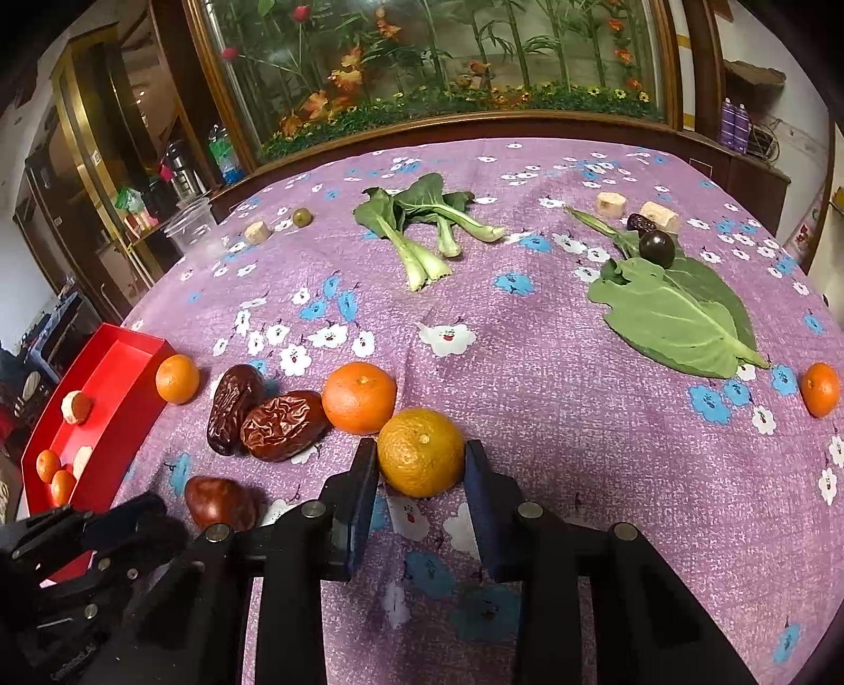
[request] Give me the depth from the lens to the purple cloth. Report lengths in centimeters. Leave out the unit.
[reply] 11.9
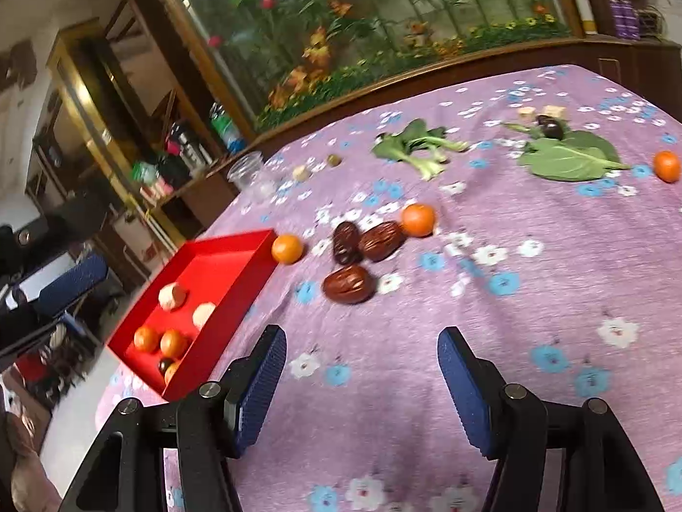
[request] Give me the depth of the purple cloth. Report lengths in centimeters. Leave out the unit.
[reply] 14.7
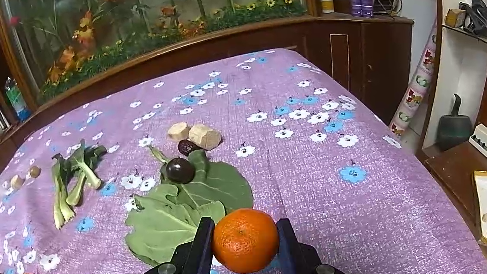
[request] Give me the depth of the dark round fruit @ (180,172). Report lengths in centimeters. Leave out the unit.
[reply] 23.2
